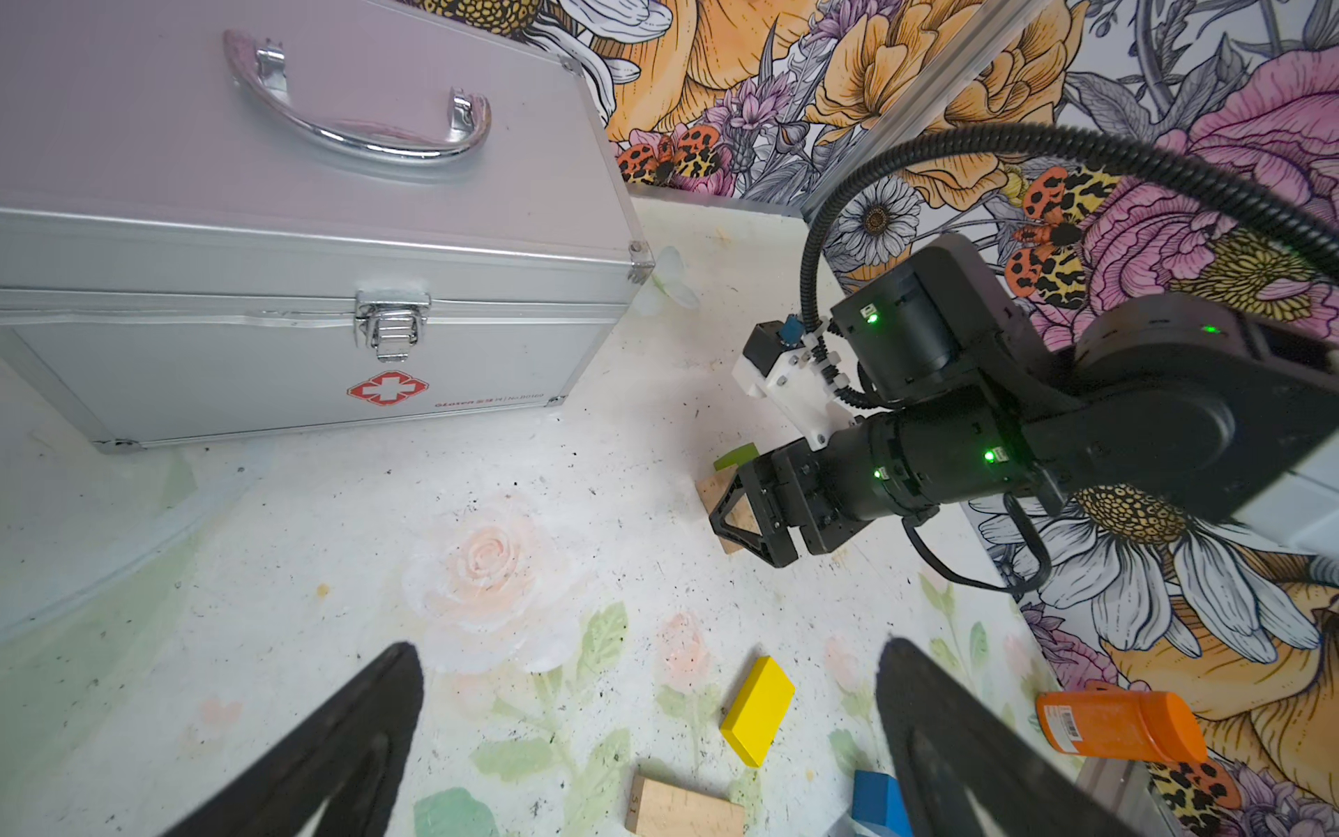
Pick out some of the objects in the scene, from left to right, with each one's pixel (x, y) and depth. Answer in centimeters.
silver first aid box: [221, 217], 15.9 cm
yellow block: [752, 723], 32.5 cm
blue block: [878, 805], 33.7 cm
orange pill bottle: [1106, 720], 44.6 cm

